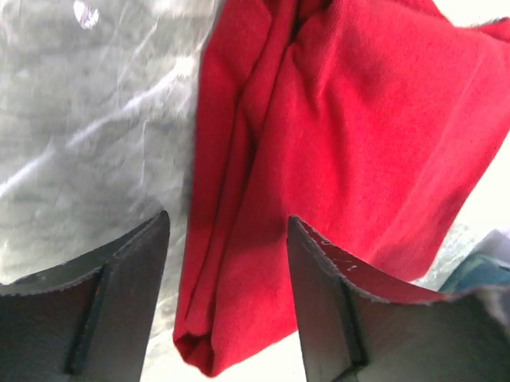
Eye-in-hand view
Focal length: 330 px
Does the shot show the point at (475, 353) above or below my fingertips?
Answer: Below.
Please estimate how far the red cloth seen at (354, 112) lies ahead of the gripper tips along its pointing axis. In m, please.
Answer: 0.034 m.
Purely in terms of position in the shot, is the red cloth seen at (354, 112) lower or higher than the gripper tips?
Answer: Higher.
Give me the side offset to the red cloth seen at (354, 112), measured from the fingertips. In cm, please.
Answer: Right 5.6 cm.
